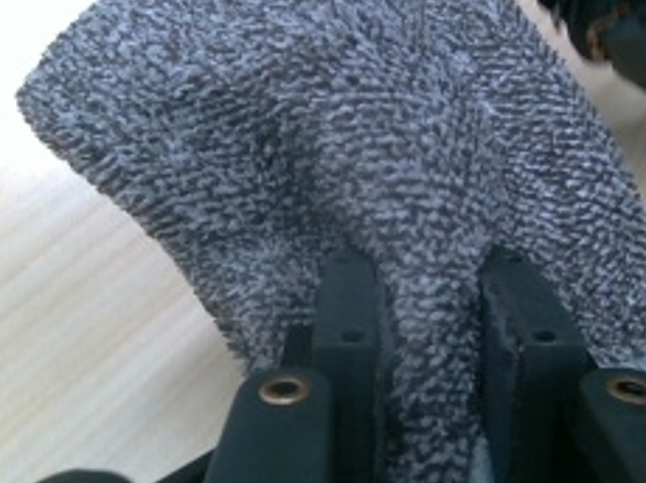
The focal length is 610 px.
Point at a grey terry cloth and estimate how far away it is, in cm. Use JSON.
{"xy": [310, 94], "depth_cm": 9.7}
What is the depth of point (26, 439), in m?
0.189
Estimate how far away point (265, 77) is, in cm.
9.8
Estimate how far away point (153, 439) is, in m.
0.192
